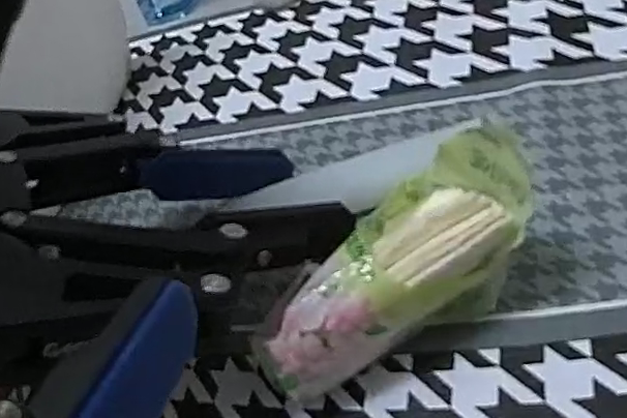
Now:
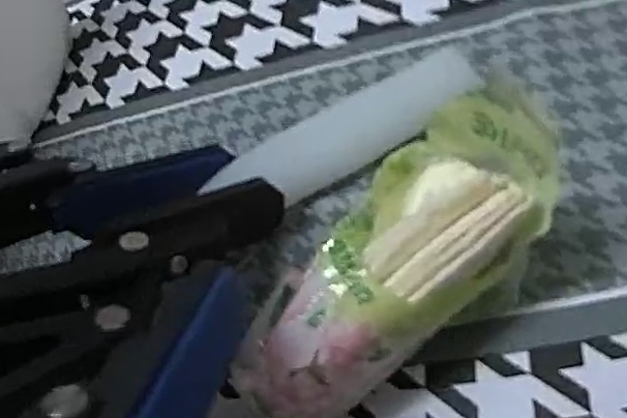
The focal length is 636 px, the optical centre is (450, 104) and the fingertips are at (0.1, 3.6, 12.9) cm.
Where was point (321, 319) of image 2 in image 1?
[333, 292]
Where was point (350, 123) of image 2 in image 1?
[380, 164]
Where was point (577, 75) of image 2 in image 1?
[569, 136]
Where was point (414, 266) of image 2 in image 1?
[412, 259]
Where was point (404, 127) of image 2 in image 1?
[421, 168]
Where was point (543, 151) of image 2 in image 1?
[524, 183]
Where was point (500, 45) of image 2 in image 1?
[508, 109]
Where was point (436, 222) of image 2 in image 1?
[433, 227]
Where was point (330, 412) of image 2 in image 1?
[329, 376]
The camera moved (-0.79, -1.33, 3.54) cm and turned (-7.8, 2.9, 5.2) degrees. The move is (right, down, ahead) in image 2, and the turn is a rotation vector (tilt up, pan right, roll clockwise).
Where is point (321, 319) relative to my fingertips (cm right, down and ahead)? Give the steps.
In image 1: (333, 292)
Lens distortion: large, but it has little effect on this depth
Corrected for the turn = (333, 292) rotated by (7.8, -2.9, -5.2) degrees = (317, 213)
Shift in y = 213 − 319 = -106 px
Pixels from centre = 213 − 104 = 109 px
Depth = (focal length × move down − pixels from centre × move ahead) / shift = (636 × (-1.33) − 109 × 3.54) / (-106) = (-845.88 − 385.86) / (-106) = -1231.74 / (-106) = 11.6 cm
Right of the camera ≈ -2.5 cm
Down from the camera ≈ 4.1 cm
Offset = (right, down, depth) − fingertips = (-2.5, 4.1, 11.6) − (0.1, 3.6, 12.9) = (-2.6, 0.5, -1.3) cm
Between the fingers? maybe
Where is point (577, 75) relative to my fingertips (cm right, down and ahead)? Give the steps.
In image 1: (569, 136)
Lens distortion: small
Corrected for the turn = (569, 136) rotated by (7.8, -2.9, -5.2) degrees = (535, 40)
Shift in x = 535 − 577 = -42 px
Pixels from centre = 535 − 450 = 85 px
Depth = (focal length × move right − pixels from centre × move ahead) / shift = (636 × (-0.79) − 85 × 3.54) / (-42) = (-502.44 − 300.9) / (-42) = -803.34 / (-42) = 19.1 cm
Right of the camera = (x − centre x) × depth / focal length = (577 − 450) × 19.1 / 636 = 3.8 cm
Down from the camera = (y − centre y) × depth / focal length = (75 − 104) × 19.1 / 636 = -0.9 cm
Offset = (right, down, depth) − fingertips = (3.8, -0.9, 19.1) − (0.1, 3.6, 12.9) = (3.7, -4.5, 6.2) cm
Between the fingers? no
